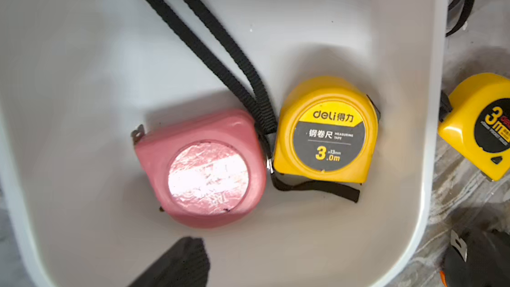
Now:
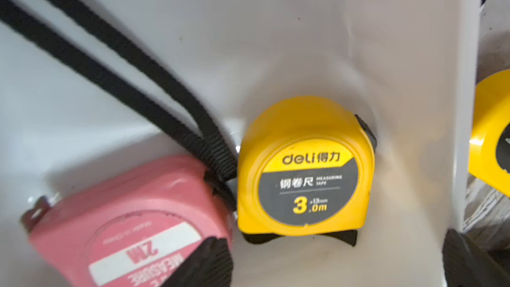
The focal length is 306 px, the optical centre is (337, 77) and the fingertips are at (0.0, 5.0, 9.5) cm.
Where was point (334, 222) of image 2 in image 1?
[343, 172]
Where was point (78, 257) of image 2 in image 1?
[163, 169]
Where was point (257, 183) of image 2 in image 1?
[293, 129]
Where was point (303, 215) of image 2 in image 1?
[322, 162]
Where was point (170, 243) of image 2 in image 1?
[225, 169]
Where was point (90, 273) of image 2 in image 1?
[168, 183]
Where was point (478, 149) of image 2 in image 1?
[460, 129]
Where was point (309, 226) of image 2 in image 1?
[326, 172]
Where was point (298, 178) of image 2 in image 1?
[322, 130]
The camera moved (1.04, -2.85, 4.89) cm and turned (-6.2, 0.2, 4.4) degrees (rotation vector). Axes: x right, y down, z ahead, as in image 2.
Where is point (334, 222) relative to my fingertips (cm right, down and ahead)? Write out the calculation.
Match in image 1: (343, 172)
Lens distortion: small
Without the rotation = (343, 172) rotated by (6.2, -0.2, -4.4) degrees = (348, 136)
Parallax in y = 136 - 222 = -86 px
Pixels from centre = 136 - 77 = 59 px
Depth = (focal length · move down - pixels from centre · move ahead) / parallax = (306 · (-2.85) - 59 · 4.89) / (-86) = (-872.1 - 288.51) / (-86) = -1160.61 / (-86) = 13.5 cm
Right of the camera ≈ -0.2 cm
Down from the camera ≈ 6.0 cm
Offset = (right, down, depth) - fingertips = (-0.2, 6.0, 13.5) - (0.0, 5.0, 9.5) = (-0.2, 1.0, 4.0) cm
Between the fingers? no
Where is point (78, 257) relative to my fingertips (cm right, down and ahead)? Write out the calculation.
Match in image 1: (163, 169)
Lens distortion: small
Without the rotation = (163, 169) rotated by (6.2, -0.2, -4.4) degrees = (173, 147)
Parallax in y = 147 - 257 = -110 px
Pixels from centre = 147 - 77 = 70 px
Depth = (focal length · move down - pixels from centre · move ahead) / parallax = (306 · (-2.85) - 70 · 4.89) / (-110) = (-872.1 - 342.3) / (-110) = -1214.4 / (-110) = 11.0 cm
Right of the camera ≈ -9.3 cm
Down from the camera ≈ 6.0 cm
Offset = (right, down, depth) - fingertips = (-9.3, 6.0, 11.0) - (0.0, 5.0, 9.5) = (-9.3, 1.0, 1.5) cm
Between the fingers? no
